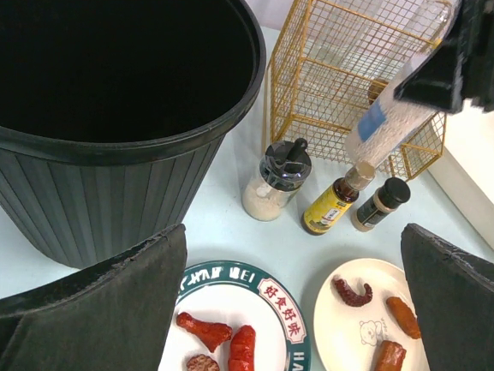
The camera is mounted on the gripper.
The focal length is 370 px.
- To tow the cap @ (394, 194) further from the centre of the photo, which side of it should the rope be tied to, left or right?
= right
- Would turning the camera right reduce the error in centring the cap @ (394, 194)?
= yes
